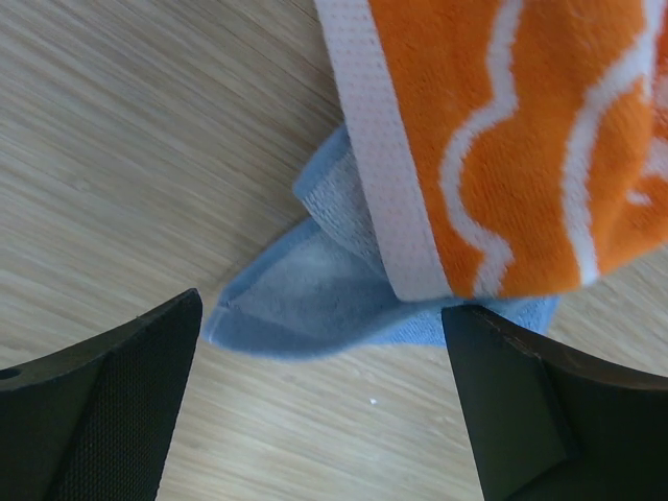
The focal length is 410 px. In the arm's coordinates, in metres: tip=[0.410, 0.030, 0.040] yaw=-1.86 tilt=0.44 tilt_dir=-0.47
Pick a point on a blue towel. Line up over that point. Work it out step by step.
Blue towel: pixel (316, 296)
Going straight down, the gripper lands at: (323, 289)
Offset right in the image ≈ -0.003 m
Offset up in the image ≈ -0.004 m
Image right, in the arm's axes = (cos(yaw), sin(yaw)) = (cos(-1.86), sin(-1.86)) = (-0.285, -0.958)
Image up, in the arm's axes = (-sin(yaw), cos(yaw)) = (0.958, -0.285)
Move = offset right * image right + offset up * image up = -0.003 * (-0.285, -0.958) + (-0.004) * (0.958, -0.285) = (-0.003, 0.004) m
New position = tip + move = (0.410, 0.030) + (-0.003, 0.004) = (0.407, 0.034) m
Length of the move = sqrt((-0.003)^2 + 0.004^2) = 0.005 m
Lined up before moving (within 0.02 m)? 0.005 < 0.02, so yes
